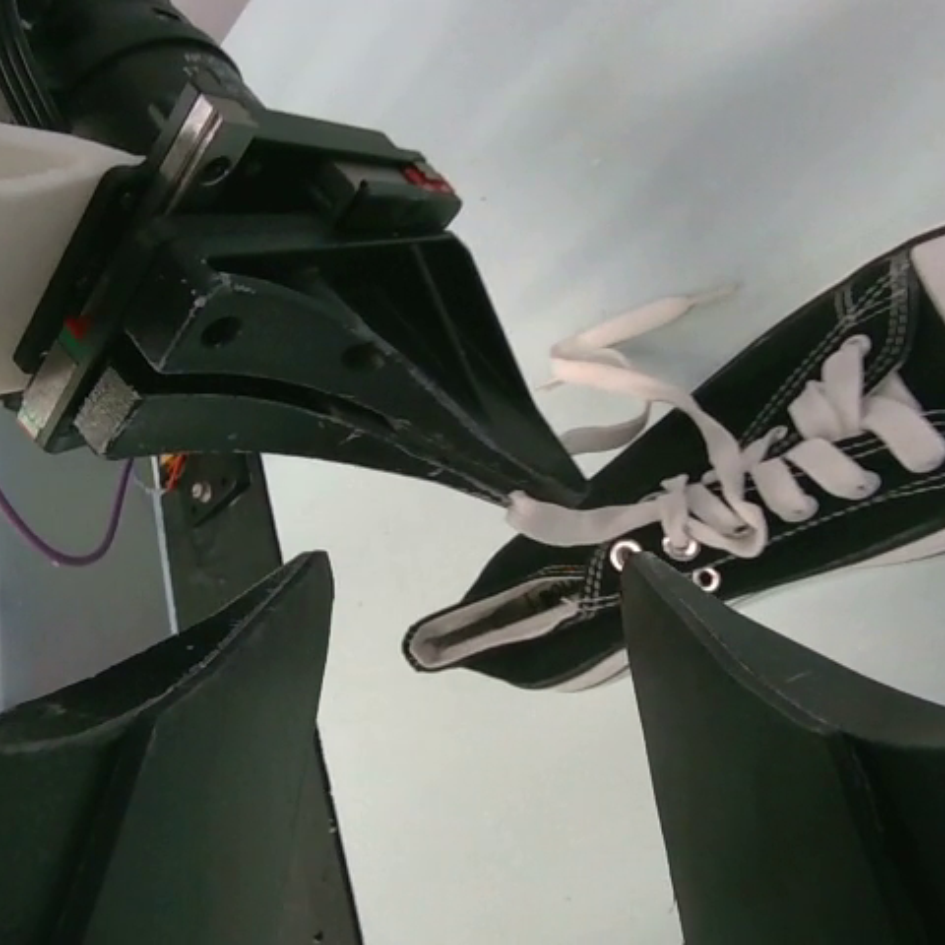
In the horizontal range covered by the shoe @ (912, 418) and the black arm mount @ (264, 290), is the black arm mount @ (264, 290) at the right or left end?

left

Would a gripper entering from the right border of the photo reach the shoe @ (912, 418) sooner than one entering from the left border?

yes

